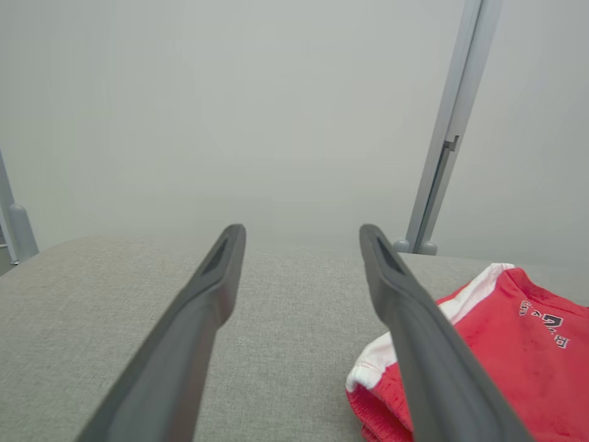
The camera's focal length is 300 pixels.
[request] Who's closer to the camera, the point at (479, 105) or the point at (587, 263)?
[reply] The point at (479, 105).
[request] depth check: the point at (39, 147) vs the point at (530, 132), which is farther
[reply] The point at (39, 147).
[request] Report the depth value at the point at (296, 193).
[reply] About 70.3 centimetres.
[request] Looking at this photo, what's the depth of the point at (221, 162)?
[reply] About 68.4 centimetres.
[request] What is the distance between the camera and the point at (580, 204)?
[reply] About 66.1 centimetres.
